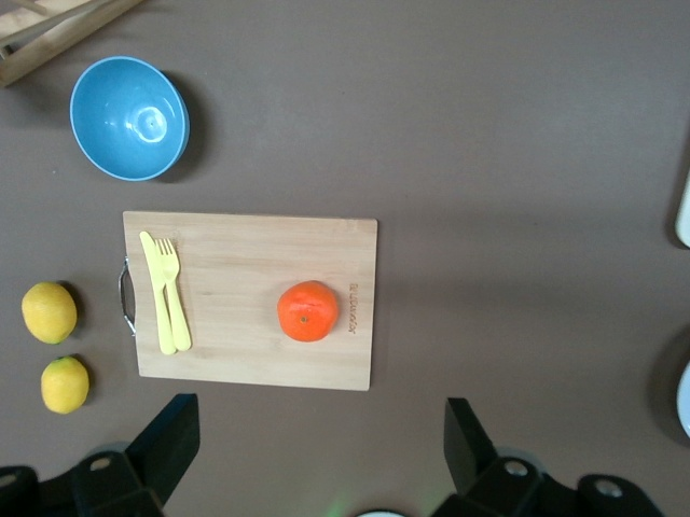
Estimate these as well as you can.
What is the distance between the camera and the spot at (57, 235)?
I'd estimate 565mm.
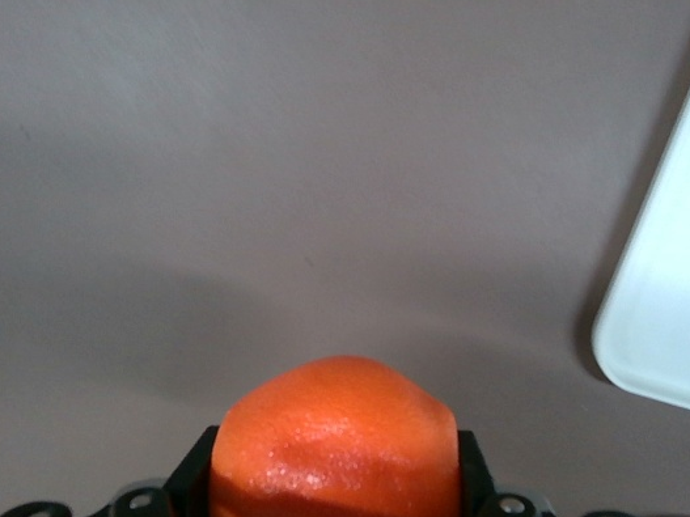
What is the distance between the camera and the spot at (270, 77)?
I'd estimate 274mm.
